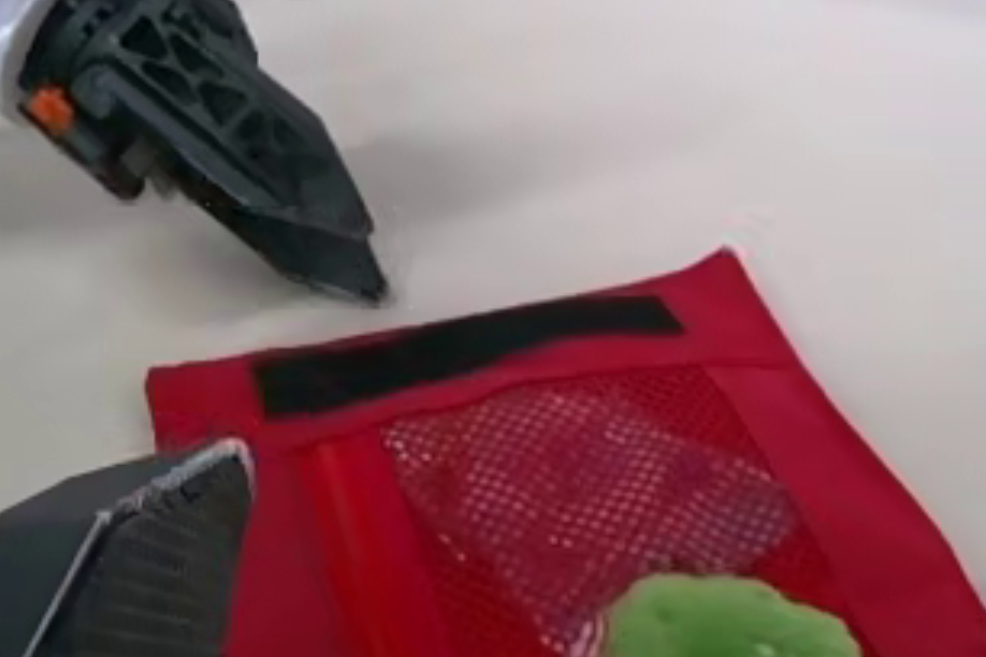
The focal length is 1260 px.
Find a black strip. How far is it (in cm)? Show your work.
Location: (310, 381)
Opposite edges: (260, 391), (667, 311)
Size in the image = √((667 − 260)² + (391 − 311)²) = 415 px
Physical size ≈ 11.9 cm
Depth = focal length × physical size ÷ size in the image = 1260 × 11.9 ÷ 415 = 36.1 cm
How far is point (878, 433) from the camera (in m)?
0.341
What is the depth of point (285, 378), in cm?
34.6
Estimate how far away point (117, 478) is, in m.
0.086
